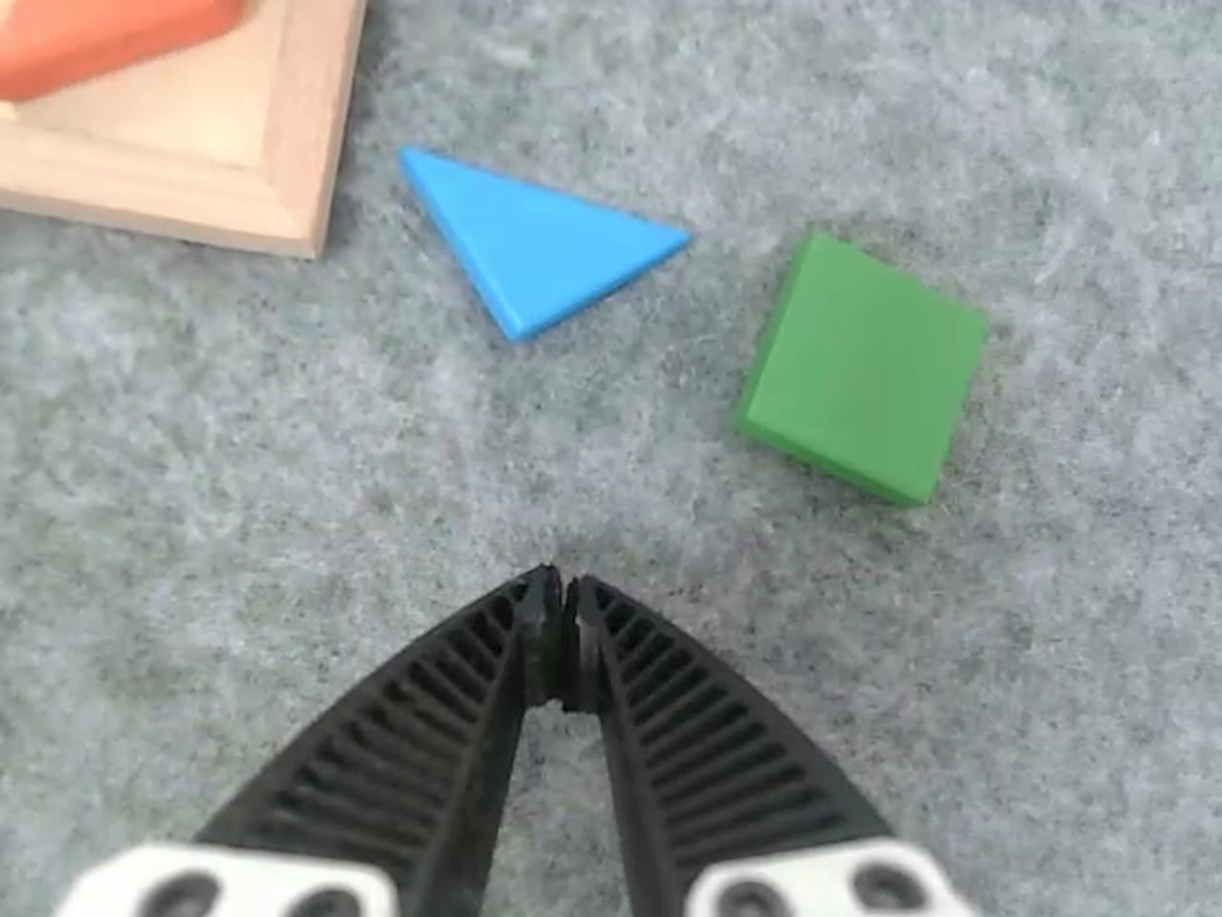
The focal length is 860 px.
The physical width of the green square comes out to 36 mm.
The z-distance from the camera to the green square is 143 mm.
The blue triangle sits 135 mm from the camera.
